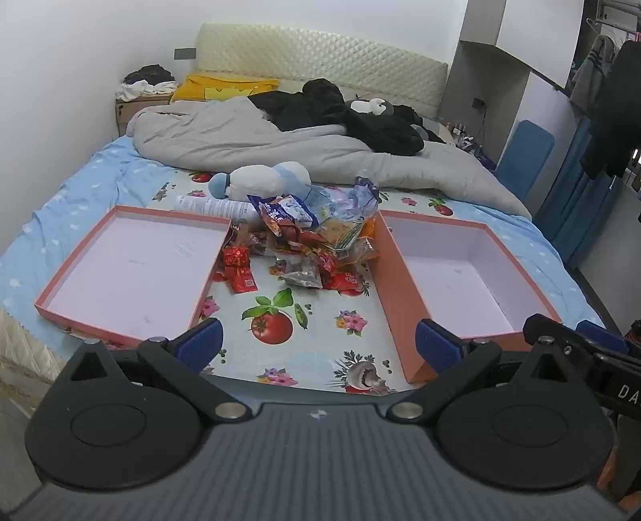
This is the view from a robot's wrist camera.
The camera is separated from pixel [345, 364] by 440 mm.
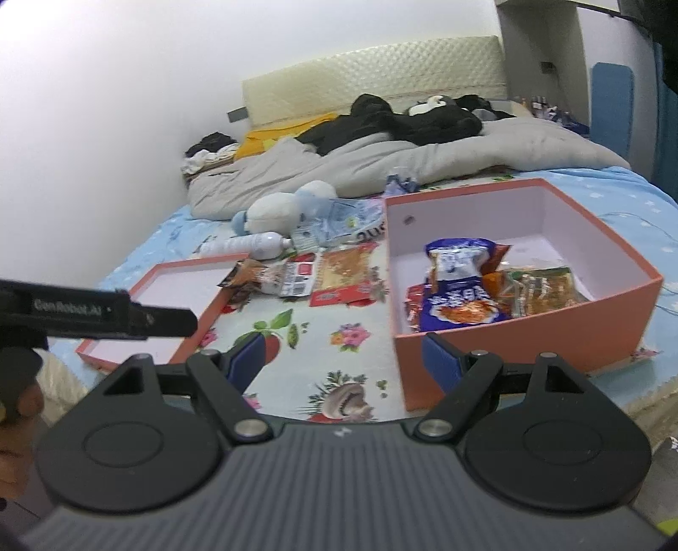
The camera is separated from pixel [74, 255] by 1073 mm.
